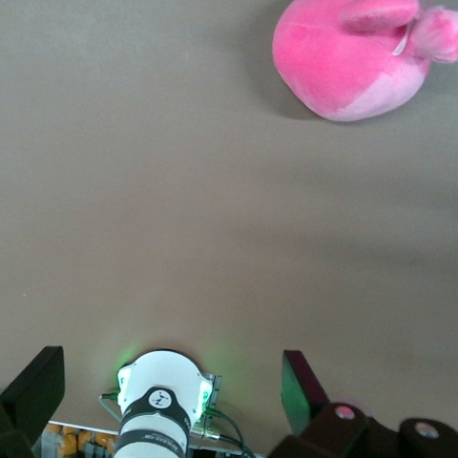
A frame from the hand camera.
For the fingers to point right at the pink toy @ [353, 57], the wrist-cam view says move up.
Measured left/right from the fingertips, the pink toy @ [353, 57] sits 16.9cm to the right.
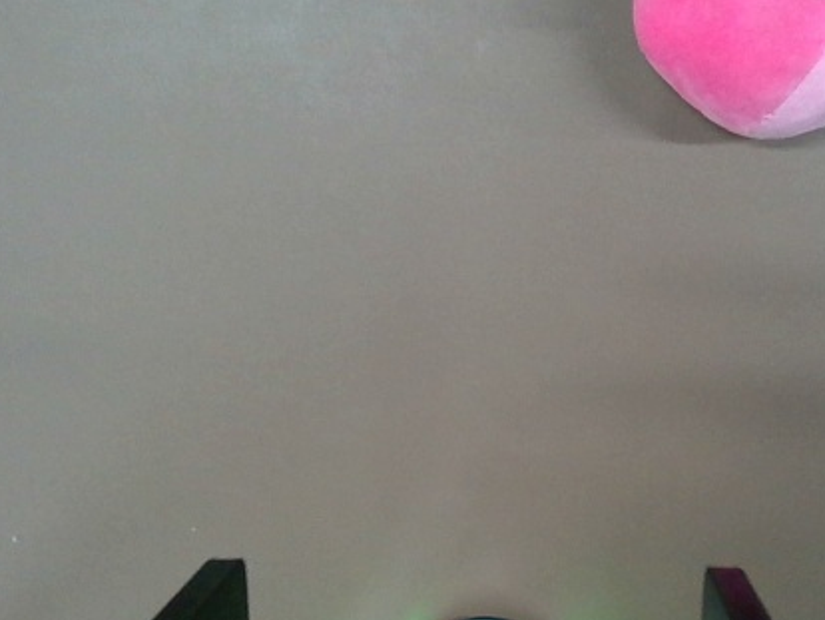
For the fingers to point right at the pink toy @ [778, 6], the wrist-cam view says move up.
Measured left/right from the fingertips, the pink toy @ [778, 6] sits 15.6cm to the right.
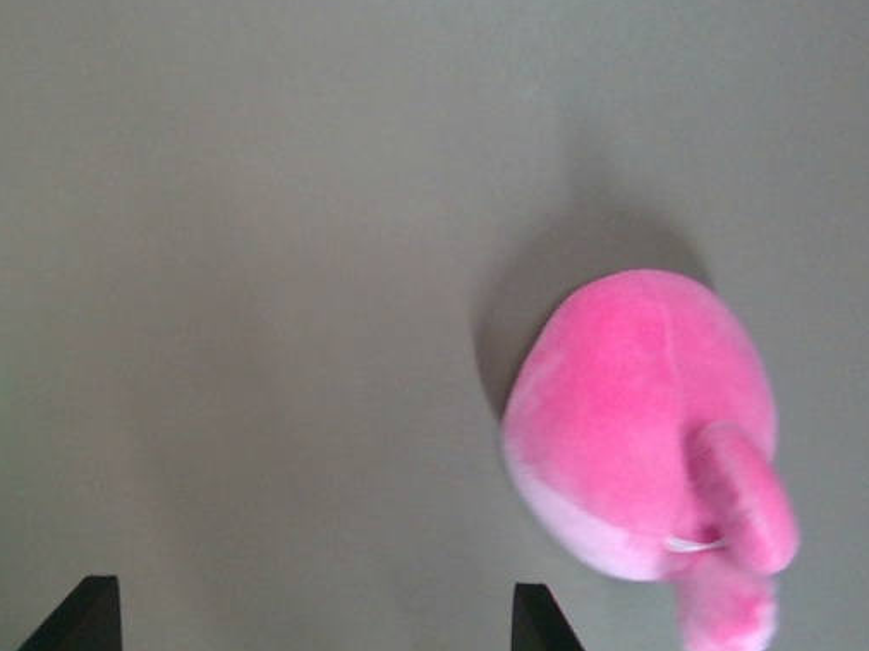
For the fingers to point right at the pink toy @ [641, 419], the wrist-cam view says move up.
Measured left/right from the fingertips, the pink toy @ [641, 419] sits 14.4cm to the right.
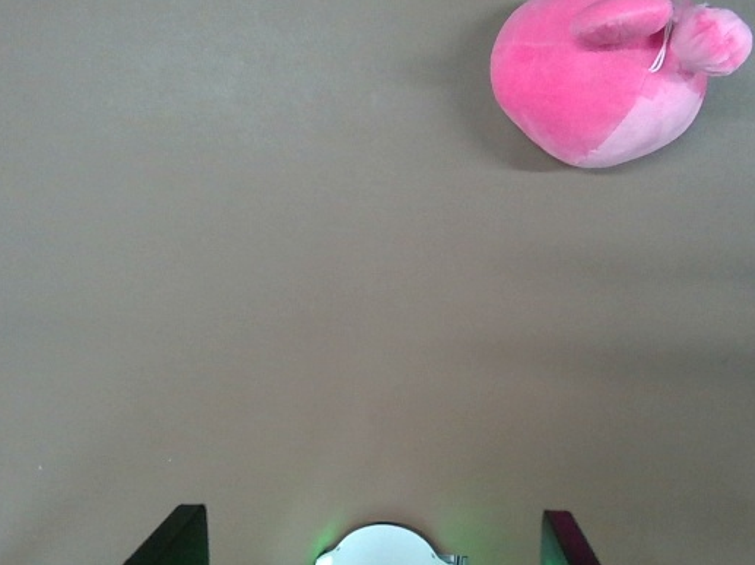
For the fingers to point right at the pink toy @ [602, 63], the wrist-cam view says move up.
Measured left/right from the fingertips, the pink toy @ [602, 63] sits 15.2cm to the right.
